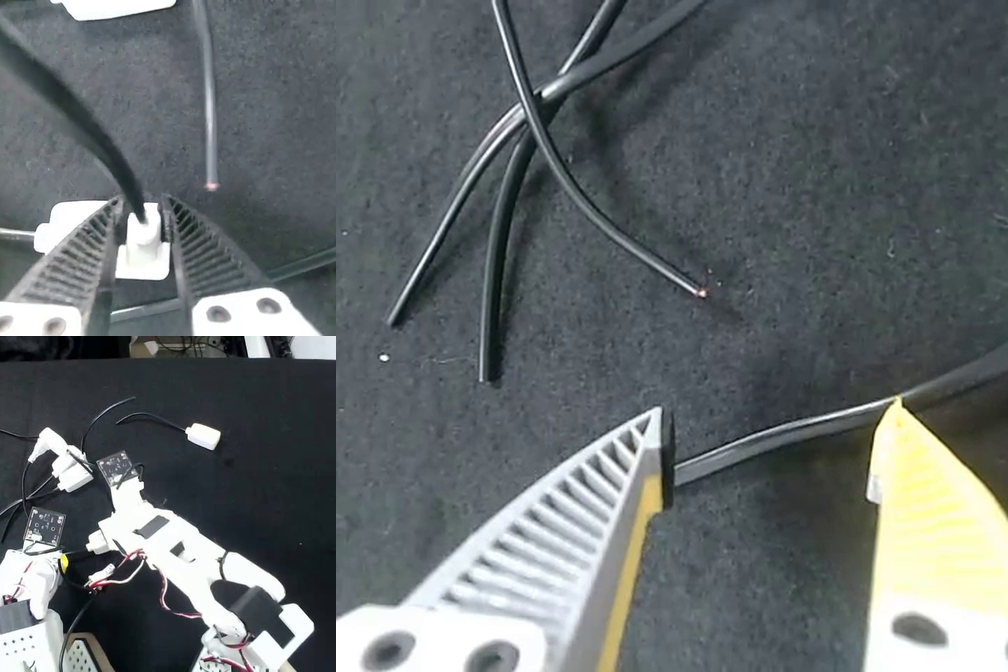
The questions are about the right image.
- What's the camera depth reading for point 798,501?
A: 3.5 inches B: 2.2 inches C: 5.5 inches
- C
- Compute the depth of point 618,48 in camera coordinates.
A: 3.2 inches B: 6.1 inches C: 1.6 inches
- B
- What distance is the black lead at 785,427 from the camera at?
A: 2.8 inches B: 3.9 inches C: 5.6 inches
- C
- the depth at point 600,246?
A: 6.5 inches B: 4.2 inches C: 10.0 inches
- A
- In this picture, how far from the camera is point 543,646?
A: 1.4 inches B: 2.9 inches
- B
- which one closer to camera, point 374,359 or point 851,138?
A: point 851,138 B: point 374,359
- A
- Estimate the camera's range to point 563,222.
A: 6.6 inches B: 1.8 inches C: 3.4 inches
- A
